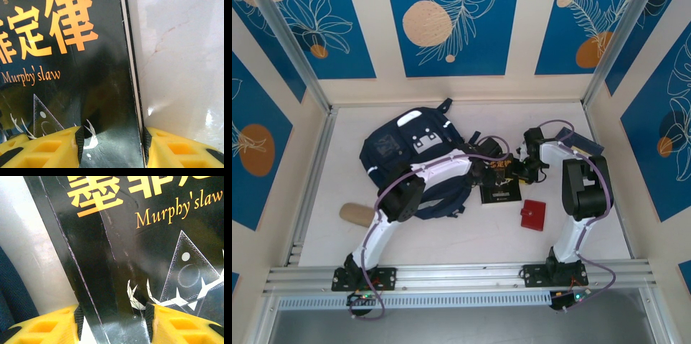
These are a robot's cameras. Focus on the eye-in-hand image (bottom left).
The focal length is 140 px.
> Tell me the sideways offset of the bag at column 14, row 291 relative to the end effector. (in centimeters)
6 centimeters to the left
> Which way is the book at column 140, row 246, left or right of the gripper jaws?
Right
